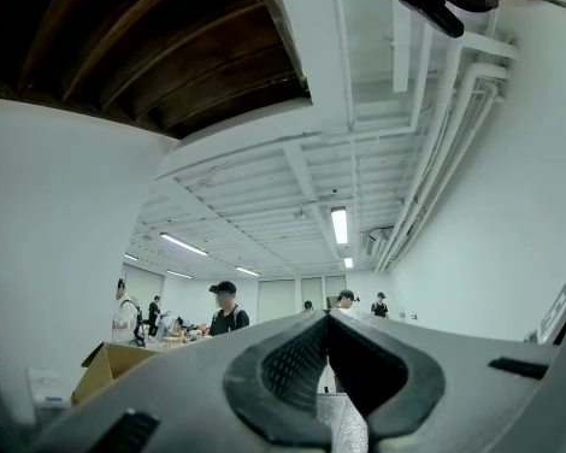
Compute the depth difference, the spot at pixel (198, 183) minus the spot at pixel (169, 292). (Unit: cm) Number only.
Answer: -298
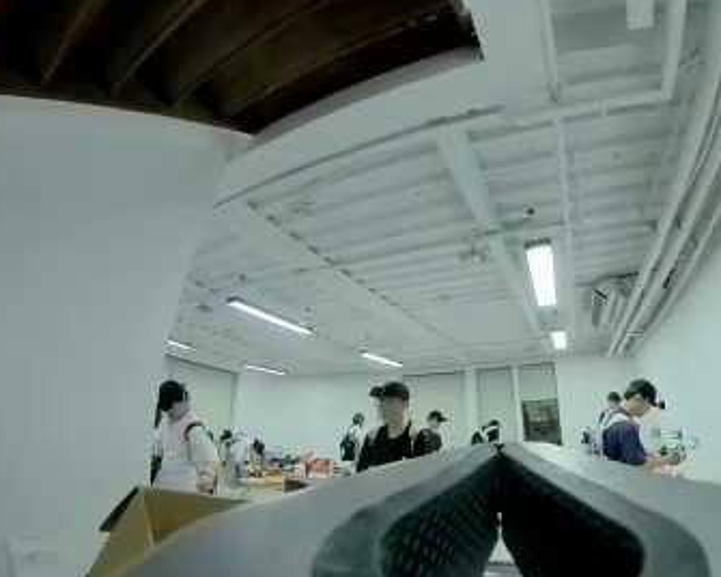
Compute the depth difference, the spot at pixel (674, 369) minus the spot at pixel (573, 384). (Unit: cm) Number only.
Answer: -144
